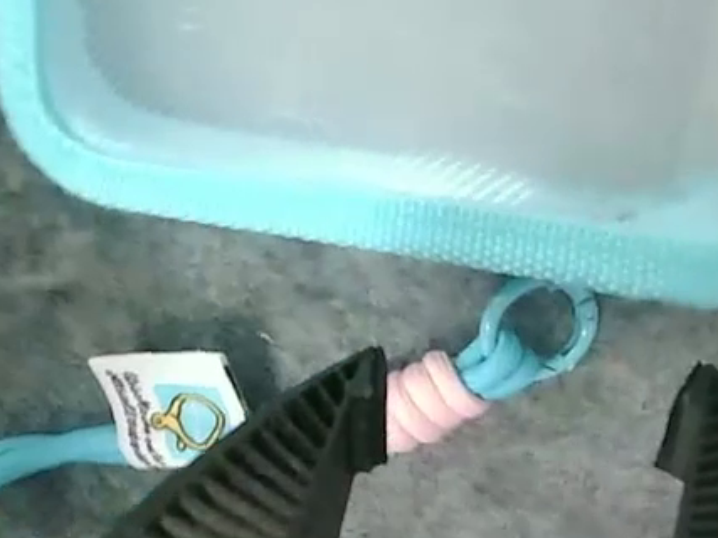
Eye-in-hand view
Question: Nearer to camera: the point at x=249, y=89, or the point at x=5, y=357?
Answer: point at x=249, y=89

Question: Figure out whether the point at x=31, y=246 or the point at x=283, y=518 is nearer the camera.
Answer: point at x=283, y=518

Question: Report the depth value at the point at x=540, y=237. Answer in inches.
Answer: 4.4

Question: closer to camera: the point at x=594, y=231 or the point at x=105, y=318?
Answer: point at x=594, y=231

